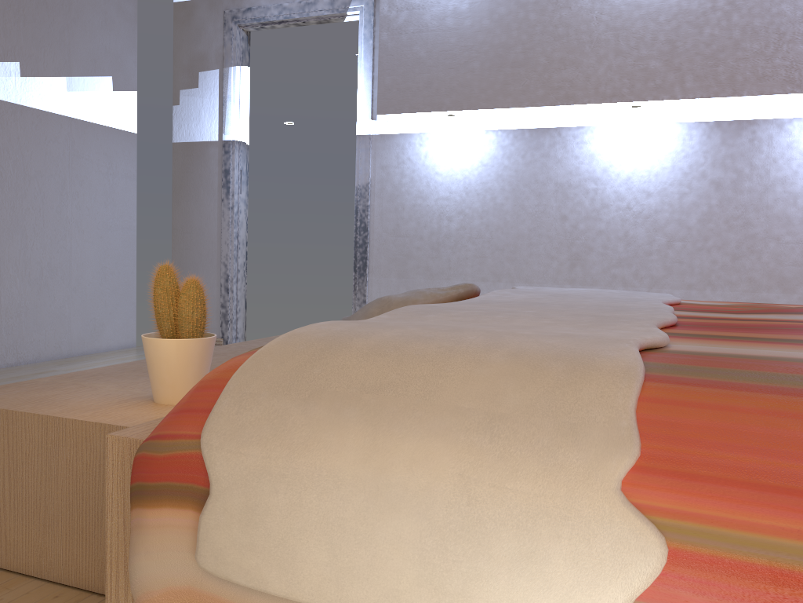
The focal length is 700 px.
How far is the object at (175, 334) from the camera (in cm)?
139.1
